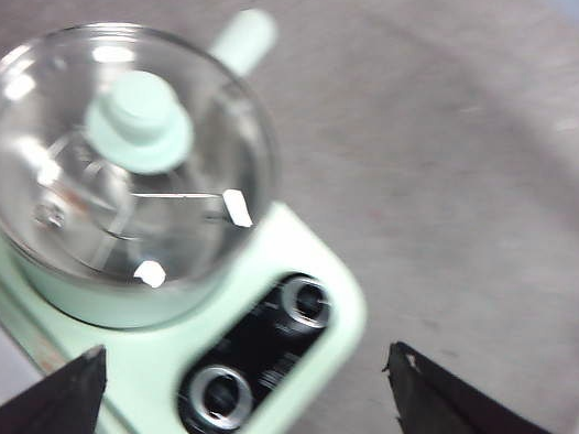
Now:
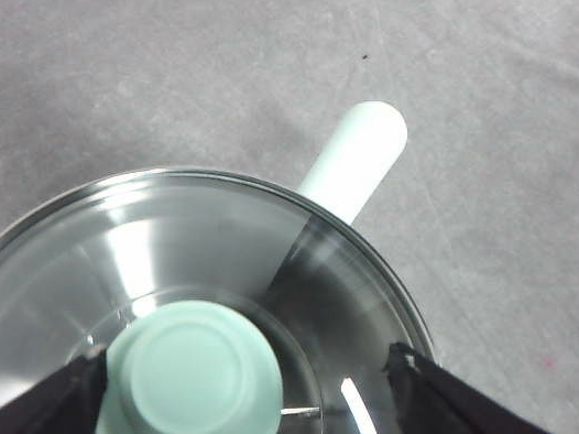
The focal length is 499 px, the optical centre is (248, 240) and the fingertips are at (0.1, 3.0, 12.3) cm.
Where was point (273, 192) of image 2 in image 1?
[187, 49]
